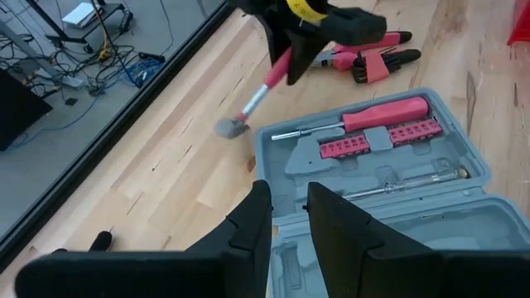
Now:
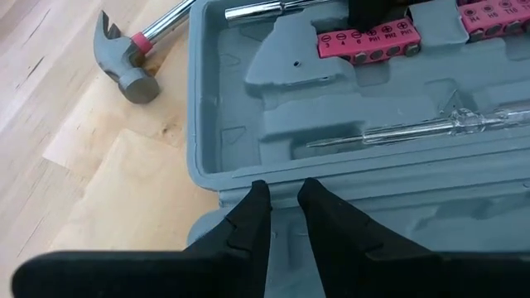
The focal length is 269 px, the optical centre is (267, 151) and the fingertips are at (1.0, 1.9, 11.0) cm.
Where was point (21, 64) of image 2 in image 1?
[179, 148]
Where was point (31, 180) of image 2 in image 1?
[192, 212]
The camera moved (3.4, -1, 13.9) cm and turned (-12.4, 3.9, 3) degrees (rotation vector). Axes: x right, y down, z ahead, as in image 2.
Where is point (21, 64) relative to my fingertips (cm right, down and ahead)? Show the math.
In image 1: (179, 148)
Lens distortion: small
With the camera's turn undone = (179, 148) rotated by (12.4, -3.9, -3) degrees = (154, 93)
Parallax in x = 154 - 21 = 133 px
Pixels from centre = 154 - 267 = -113 px
Depth = (focal length * move right - pixels from centre * move ahead) / parallax = (269 * 3.4 - (-113) * 13.9) / 133 = (914.6 - (-1570.7)) / 133 = 2485.3 / 133 = 18.7 cm
Right of the camera ~ -17.3 cm
Down from the camera ~ -6.1 cm
From the fingertips = (right, down, depth) - fingertips = (-17.3, -6.1, 18.7) - (1.0, 1.9, 11.0) = (-18.3, -8.0, 7.7) cm
If I closed now, would that point be between the fingertips? no
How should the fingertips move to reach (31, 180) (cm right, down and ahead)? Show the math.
In image 1: (192, 212)
Lens distortion: small
With the camera's turn undone = (192, 212) rotated by (12.4, -3.9, -3) degrees = (176, 158)
Parallax in x = 176 - 31 = 145 px
Pixels from centre = 176 - 267 = -91 px
Depth = (focal length * move right - pixels from centre * move ahead) / parallax = (269 * 3.4 - (-91) * 13.9) / 145 = (914.6 - (-1264.9)) / 145 = 2179.5 / 145 = 15.0 cm
Right of the camera = (x - centre x) * depth / focal length = (31 - 267) * 15.0 / 269 = -13.2 cm
Down from the camera = (y - centre y) * depth / focal length = (180 - 151) * 15.0 / 269 = 1.6 cm
From the fingertips = (right, down, depth) - fingertips = (-13.2, 1.6, 15.0) - (1.0, 1.9, 11.0) = (-14.2, -0.3, 4.0) cm
If I closed now, would that point be between the fingertips? no
